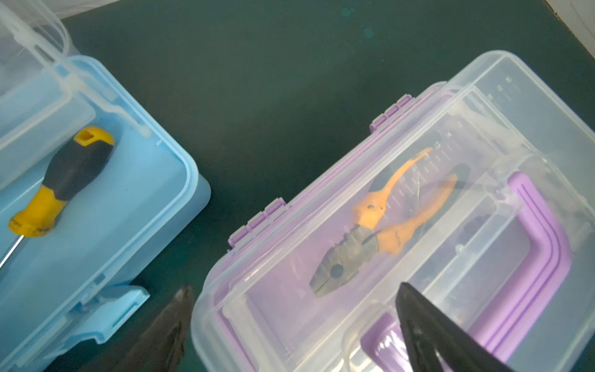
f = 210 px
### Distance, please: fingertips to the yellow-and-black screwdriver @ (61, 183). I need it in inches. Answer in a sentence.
Measured from the fingertips, the yellow-and-black screwdriver @ (61, 183) is 9.5 inches away.

